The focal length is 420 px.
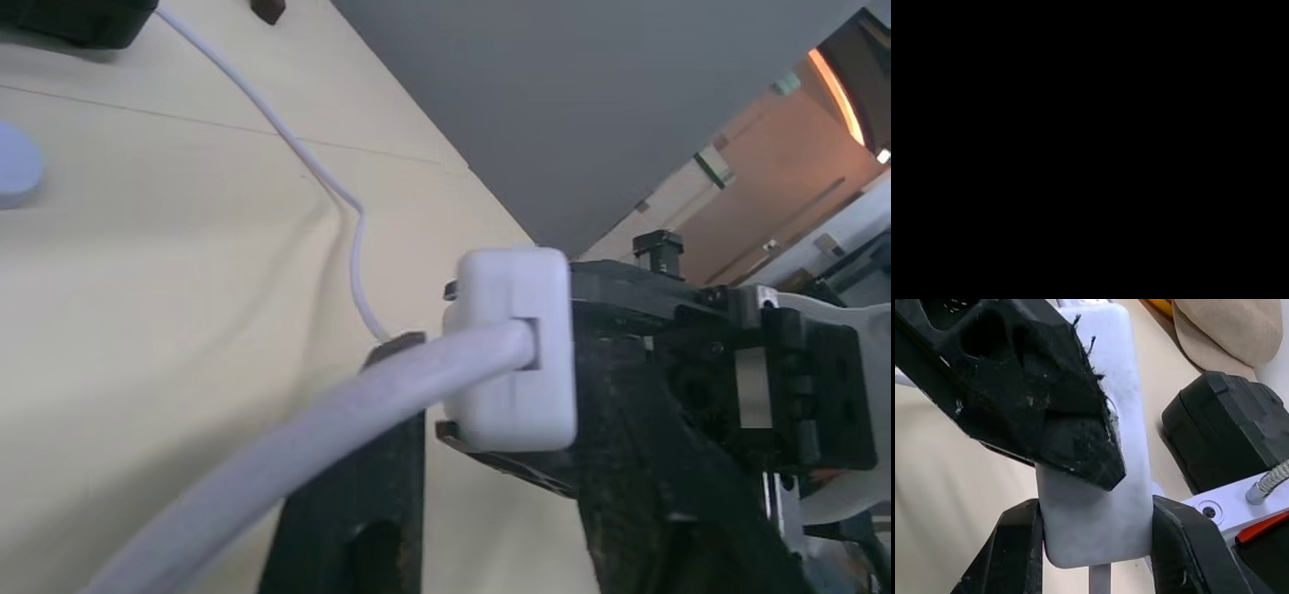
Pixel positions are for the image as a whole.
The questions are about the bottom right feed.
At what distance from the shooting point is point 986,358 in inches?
2.72

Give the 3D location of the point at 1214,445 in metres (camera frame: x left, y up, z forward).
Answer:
(-0.094, 0.000, 0.333)

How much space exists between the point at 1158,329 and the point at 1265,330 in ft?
0.439

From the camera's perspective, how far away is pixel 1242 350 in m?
0.541

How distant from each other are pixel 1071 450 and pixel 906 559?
126 mm

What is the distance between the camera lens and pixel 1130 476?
87 mm

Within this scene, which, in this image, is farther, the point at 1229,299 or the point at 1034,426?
the point at 1229,299

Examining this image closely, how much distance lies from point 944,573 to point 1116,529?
119 mm

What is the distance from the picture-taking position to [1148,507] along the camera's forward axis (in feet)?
0.289

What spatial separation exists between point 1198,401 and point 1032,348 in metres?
0.293

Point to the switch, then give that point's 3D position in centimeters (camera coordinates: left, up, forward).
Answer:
[1091, 527], at (0.0, -1.7, 8.8)

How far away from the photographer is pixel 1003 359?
0.070 meters

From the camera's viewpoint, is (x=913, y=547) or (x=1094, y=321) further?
(x=913, y=547)

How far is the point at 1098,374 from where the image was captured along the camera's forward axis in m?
0.081

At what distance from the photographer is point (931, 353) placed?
6.6 centimetres

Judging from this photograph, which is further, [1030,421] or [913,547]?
[913,547]

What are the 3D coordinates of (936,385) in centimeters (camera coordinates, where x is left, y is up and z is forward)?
(2.6, 1.0, 7.0)

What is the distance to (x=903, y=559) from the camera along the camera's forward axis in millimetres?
169
